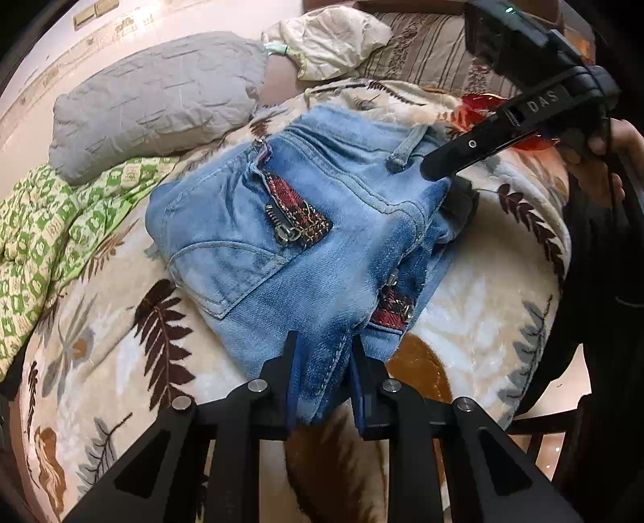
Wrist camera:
Straight-line distance, the blue jeans at (306, 225) to point (315, 419): 102 mm.
The distance from the camera to the blue jeans at (306, 225) is 135 mm.
The nearer to the camera, of the grey pillow at (157, 101) and the leaf-patterned blanket at (475, 322), is the leaf-patterned blanket.
